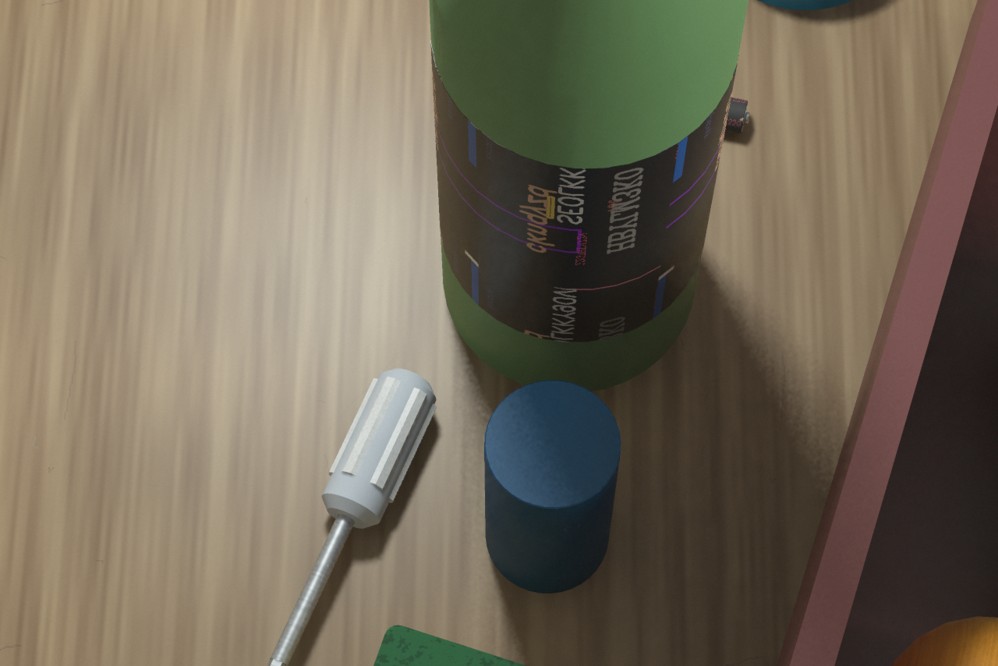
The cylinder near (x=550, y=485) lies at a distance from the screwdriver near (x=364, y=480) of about 81 mm.
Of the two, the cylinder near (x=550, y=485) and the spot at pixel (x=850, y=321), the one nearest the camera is the cylinder near (x=550, y=485).
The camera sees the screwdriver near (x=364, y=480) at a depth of 712 mm.
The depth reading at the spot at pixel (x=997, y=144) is 770 mm.
